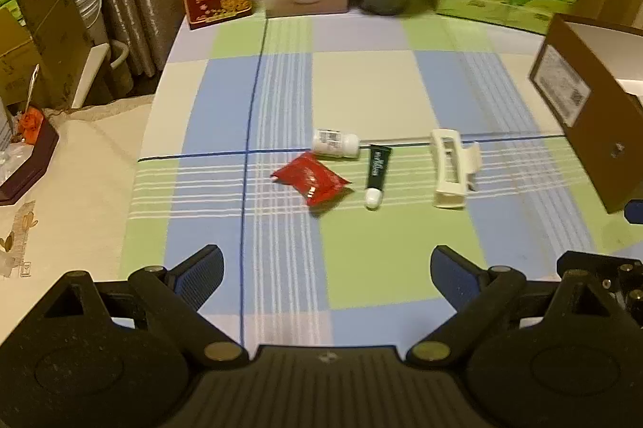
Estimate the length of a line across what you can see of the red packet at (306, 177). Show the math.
True size ≈ 5.6 cm
Edge pixels: (288, 163), (334, 199)
Apparent size = √((334 - 288)² + (199 - 163)²) = 58 px
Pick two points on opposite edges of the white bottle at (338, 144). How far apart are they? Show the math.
True size ≈ 4.7 cm
Edge pixels: (313, 141), (359, 148)
Apparent size = √((359 - 313)² + (148 - 141)²) = 47 px
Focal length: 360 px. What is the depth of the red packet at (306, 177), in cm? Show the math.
Depth = focal length · true size / apparent size = 360 · 5.6 / 58 = 34.8 cm
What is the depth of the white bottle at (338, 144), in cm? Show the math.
Depth = focal length · true size / apparent size = 360 · 4.7 / 47 = 36.0 cm
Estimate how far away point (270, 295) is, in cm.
27.7
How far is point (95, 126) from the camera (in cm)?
75.9
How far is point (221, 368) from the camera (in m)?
0.06
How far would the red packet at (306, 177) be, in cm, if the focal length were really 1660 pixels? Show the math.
Depth = focal length · true size / apparent size = 1660 · 5.6 / 58 = 160.3 cm
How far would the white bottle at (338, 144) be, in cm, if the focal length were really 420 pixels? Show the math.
Depth = focal length · true size / apparent size = 420 · 4.7 / 47 = 42.0 cm
